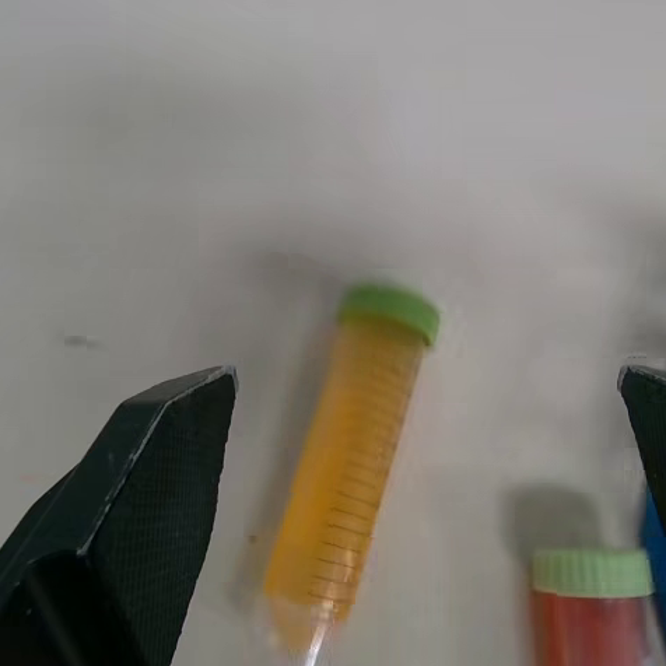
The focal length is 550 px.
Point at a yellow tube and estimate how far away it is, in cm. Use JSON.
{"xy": [388, 325], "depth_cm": 18.2}
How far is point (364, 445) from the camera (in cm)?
17.5
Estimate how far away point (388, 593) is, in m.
0.178
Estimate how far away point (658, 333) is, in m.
0.215
